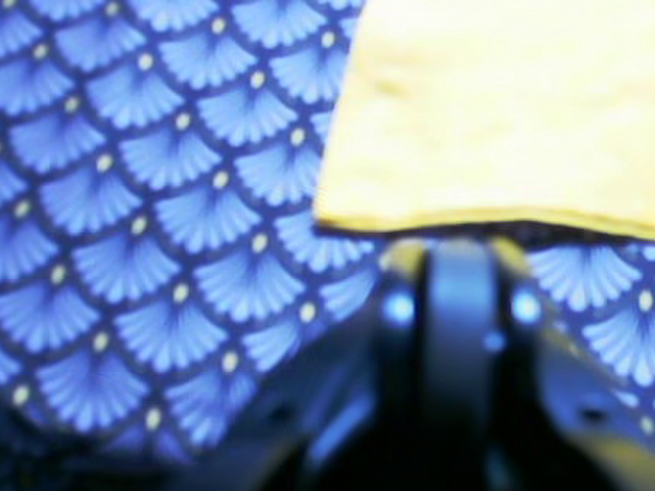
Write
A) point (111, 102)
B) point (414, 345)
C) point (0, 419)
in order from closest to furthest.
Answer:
point (414, 345) < point (0, 419) < point (111, 102)

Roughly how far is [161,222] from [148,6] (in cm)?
8.6

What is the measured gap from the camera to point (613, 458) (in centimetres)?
7.5

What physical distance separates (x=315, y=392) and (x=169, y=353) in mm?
156

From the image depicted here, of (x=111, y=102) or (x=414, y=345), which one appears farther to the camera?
(x=111, y=102)

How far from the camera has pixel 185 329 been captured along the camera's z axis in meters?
0.24

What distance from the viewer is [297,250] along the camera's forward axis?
0.25 m

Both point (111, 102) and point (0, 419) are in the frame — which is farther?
point (111, 102)

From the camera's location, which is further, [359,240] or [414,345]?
[359,240]

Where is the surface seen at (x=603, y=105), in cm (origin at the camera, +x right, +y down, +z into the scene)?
(8.9, -4.5, 25.2)

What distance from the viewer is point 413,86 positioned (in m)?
0.27

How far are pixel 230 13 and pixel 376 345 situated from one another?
0.22 metres

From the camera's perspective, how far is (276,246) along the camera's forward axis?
0.821 ft

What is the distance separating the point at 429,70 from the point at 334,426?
20.0 centimetres

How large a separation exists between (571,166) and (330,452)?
0.18 metres

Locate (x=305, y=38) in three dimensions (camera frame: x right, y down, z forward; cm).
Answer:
(-0.6, -7.0, 28.6)

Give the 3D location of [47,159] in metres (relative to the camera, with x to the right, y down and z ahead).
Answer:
(-0.090, -0.027, 0.278)

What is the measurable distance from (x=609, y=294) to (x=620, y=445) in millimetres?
159

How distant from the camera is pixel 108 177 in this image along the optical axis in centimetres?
27.2

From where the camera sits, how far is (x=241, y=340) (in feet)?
0.78

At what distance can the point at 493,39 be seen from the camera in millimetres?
270

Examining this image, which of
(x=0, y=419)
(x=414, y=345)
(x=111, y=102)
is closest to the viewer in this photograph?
(x=414, y=345)

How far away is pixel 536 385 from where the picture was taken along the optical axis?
89 mm
